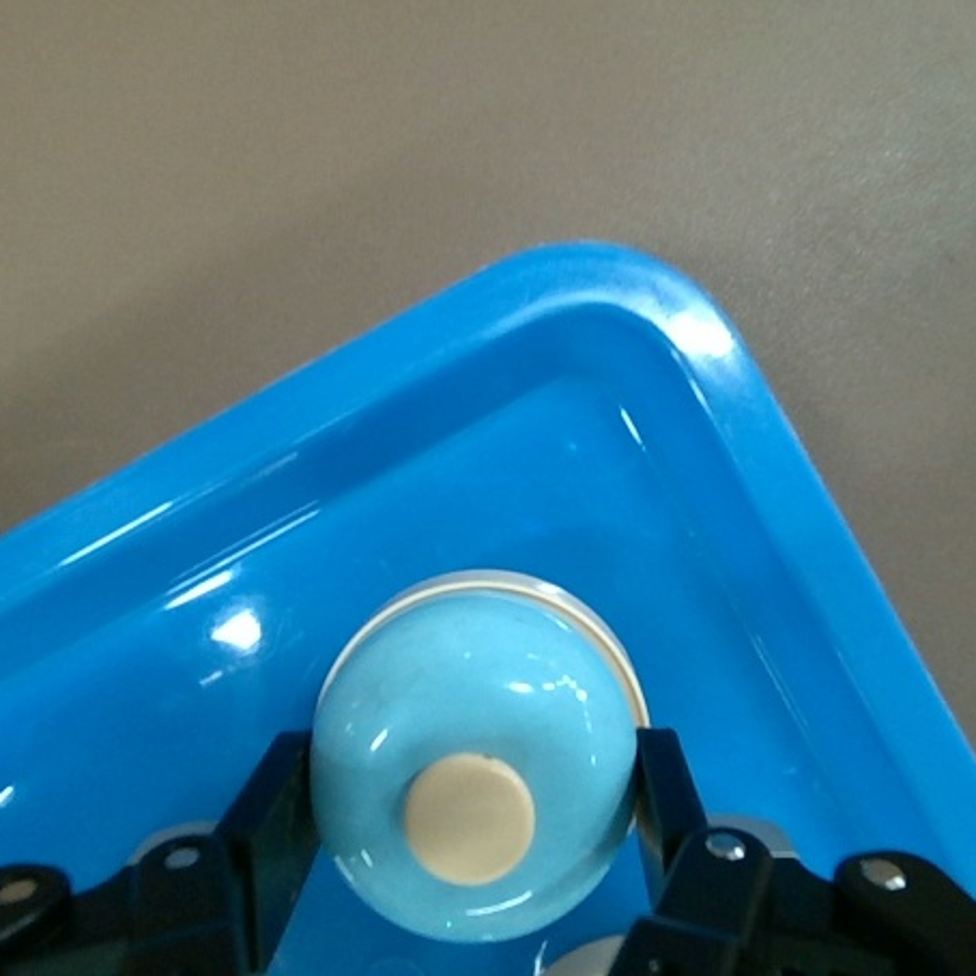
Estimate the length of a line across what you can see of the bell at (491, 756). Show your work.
Real size ≈ 5.3 cm
Opposite edges: (311, 750), (634, 762)
Size in pixels = √((634 − 311)² + (762 − 750)²) = 323 px
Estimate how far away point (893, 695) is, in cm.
16.5
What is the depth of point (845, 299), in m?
0.201
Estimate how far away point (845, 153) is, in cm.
20.2
